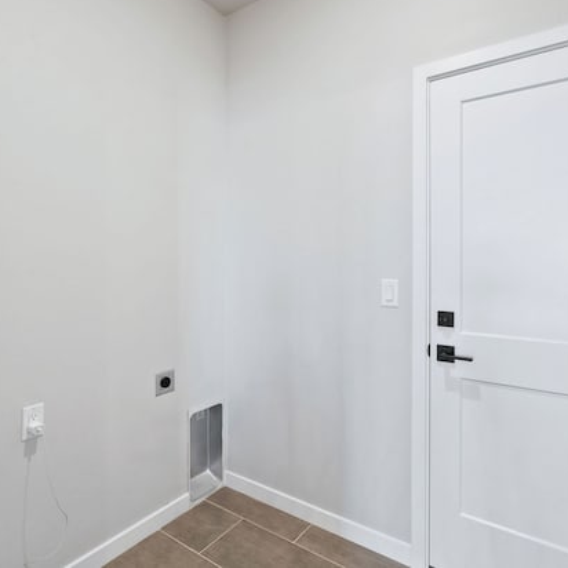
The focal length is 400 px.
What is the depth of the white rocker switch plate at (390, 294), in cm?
178.6
